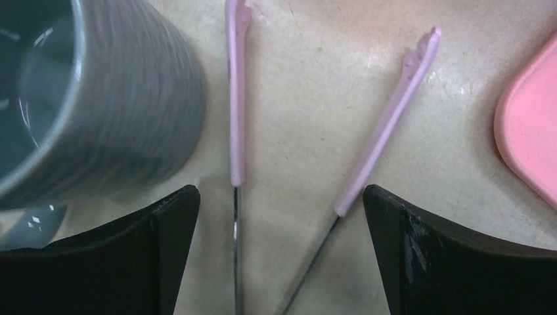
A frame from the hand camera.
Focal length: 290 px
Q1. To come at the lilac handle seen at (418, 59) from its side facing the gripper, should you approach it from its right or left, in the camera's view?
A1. Left

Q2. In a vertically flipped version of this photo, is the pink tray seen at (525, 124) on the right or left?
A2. Right

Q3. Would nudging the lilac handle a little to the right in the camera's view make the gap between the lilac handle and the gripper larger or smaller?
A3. Larger

